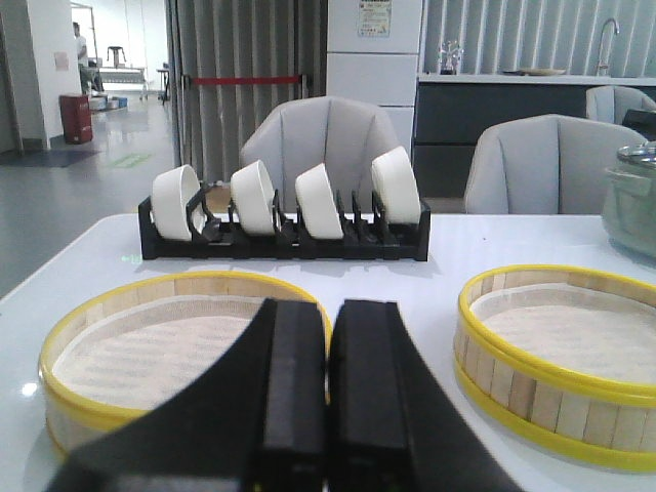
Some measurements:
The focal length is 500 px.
Query: depth check: pixel (485, 214) beyond pixel (144, 400)? Answer yes or no.
Result: yes
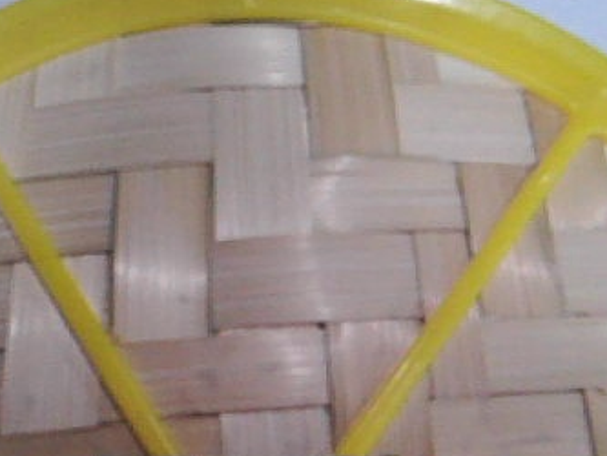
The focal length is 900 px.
Query: depth check: pixel (82, 0) beyond pixel (4, 440)? Answer yes or no.
Result: yes
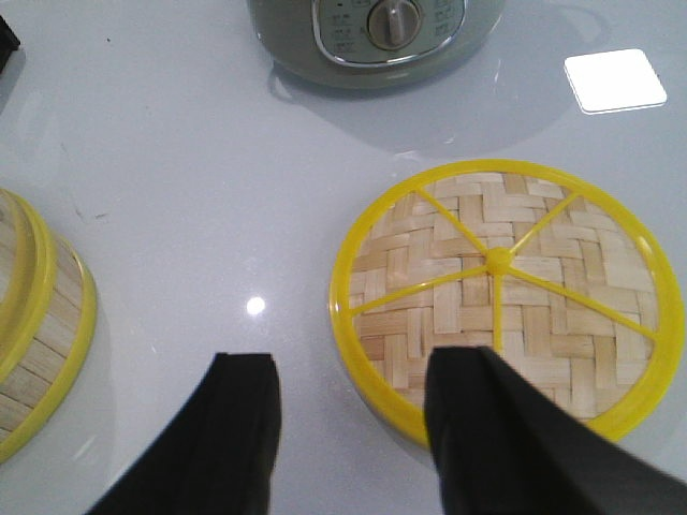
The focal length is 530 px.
Query: depth check: pixel (495, 63) beyond pixel (71, 442)? Answer yes or no.
Result: yes
